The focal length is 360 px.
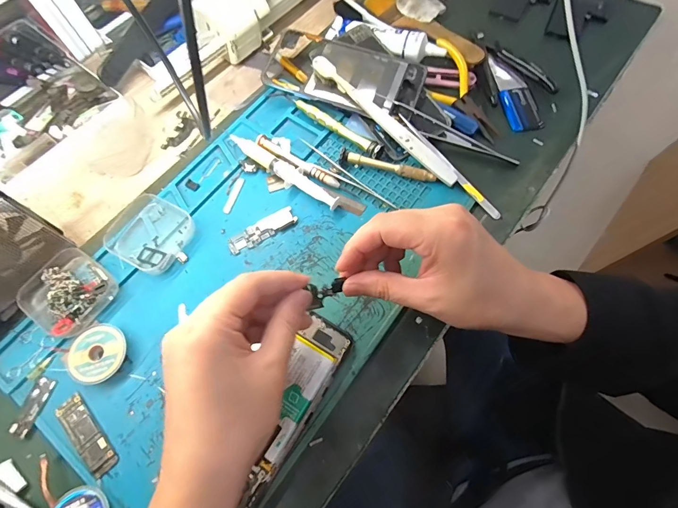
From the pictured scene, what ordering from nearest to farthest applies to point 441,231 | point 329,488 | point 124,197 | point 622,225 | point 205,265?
point 441,231
point 329,488
point 205,265
point 124,197
point 622,225

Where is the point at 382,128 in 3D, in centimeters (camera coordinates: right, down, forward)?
(4.2, -12.2, 35.3)

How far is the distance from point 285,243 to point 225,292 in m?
0.125

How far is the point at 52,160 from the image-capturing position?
372mm

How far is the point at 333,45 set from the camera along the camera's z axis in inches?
15.17

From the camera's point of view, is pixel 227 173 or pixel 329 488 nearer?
pixel 329 488

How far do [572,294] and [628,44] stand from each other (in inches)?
14.58

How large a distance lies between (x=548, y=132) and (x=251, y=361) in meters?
0.353

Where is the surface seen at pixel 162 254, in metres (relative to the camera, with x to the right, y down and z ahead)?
(-0.157, 0.001, 0.322)

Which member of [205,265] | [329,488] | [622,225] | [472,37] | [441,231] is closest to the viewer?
[441,231]

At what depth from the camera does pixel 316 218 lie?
338 millimetres

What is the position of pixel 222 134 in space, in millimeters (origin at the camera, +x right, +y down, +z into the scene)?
(-119, -122, 370)

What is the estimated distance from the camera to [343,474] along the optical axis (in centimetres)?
26.3

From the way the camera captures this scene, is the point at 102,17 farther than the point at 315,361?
Yes

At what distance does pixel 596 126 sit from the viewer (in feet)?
4.794

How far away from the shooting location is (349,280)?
0.824ft

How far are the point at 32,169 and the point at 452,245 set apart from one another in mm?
416

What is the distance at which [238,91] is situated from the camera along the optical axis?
40.3 cm

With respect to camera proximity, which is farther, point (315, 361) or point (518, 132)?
point (518, 132)

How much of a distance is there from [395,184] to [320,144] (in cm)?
8.7

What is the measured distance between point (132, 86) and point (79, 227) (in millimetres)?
167

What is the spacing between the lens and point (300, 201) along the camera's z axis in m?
0.344

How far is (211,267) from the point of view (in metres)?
0.324
